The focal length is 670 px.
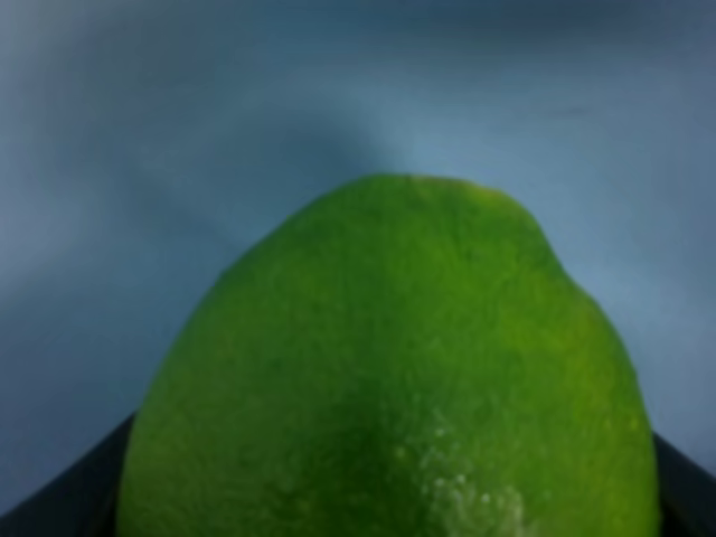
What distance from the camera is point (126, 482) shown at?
0.266ft

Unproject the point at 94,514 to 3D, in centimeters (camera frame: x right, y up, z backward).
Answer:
(-3.0, -2.8, -7.9)

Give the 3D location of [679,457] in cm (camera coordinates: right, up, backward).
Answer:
(4.5, -2.6, -9.5)

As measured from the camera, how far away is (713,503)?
0.270 feet

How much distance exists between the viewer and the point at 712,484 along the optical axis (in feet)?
0.285

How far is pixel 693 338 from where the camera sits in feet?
0.513

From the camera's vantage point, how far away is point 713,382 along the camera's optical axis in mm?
154

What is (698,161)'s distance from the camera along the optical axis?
162 millimetres

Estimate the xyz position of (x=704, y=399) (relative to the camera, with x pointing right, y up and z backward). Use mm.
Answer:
(79, -29, -154)

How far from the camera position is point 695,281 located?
0.158 m

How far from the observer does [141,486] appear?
78 mm

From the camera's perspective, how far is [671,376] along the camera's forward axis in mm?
155
